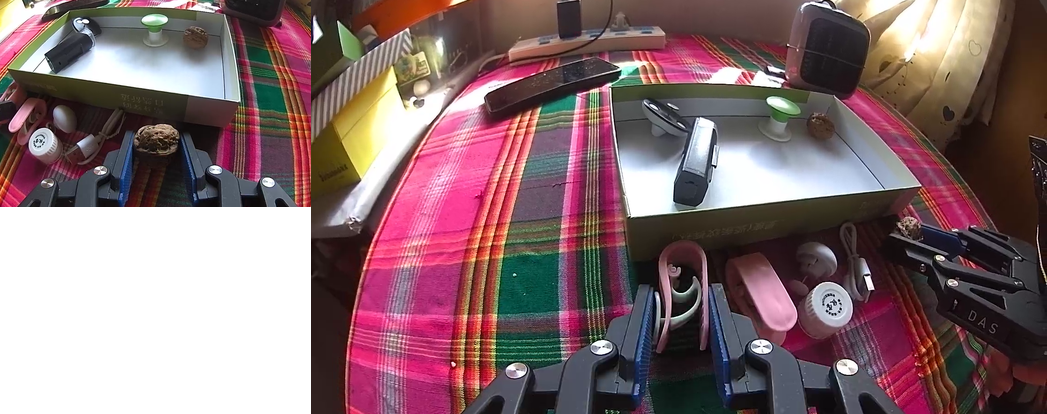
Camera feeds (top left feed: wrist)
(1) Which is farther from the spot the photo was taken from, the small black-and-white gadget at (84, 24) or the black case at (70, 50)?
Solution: It would be the small black-and-white gadget.
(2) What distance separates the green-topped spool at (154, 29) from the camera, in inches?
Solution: About 8.1 inches.
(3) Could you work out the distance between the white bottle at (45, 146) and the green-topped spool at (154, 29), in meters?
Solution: I get 0.170 meters.
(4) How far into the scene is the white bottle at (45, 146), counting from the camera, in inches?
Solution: Roughly 4.6 inches.
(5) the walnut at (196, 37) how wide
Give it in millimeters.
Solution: Roughly 29 millimeters.
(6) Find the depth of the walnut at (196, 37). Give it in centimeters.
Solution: About 19.7 centimeters from the camera.
